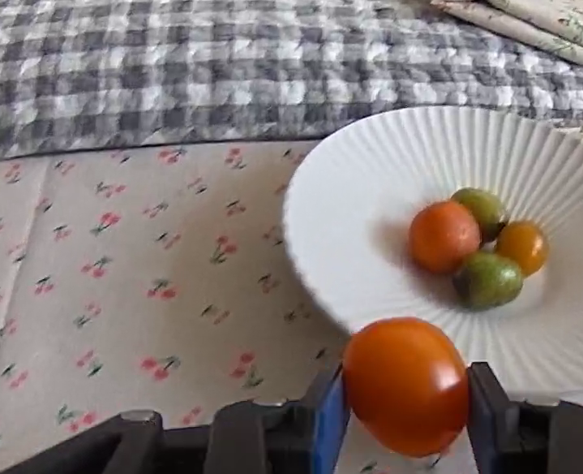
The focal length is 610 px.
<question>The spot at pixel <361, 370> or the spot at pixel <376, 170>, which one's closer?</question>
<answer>the spot at pixel <361, 370></answer>
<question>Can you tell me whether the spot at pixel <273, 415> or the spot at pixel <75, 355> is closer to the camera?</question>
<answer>the spot at pixel <273, 415></answer>
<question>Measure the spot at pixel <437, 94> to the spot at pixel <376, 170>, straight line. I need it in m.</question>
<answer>0.103 m</answer>
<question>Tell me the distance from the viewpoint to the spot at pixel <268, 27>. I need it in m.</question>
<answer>0.417 m</answer>
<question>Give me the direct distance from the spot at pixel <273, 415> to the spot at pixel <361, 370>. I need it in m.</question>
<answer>0.040 m</answer>
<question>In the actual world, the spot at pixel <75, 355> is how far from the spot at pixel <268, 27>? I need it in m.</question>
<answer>0.263 m</answer>
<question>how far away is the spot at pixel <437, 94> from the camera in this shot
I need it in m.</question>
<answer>0.403 m</answer>
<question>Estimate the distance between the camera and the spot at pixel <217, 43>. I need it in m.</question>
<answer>0.405 m</answer>
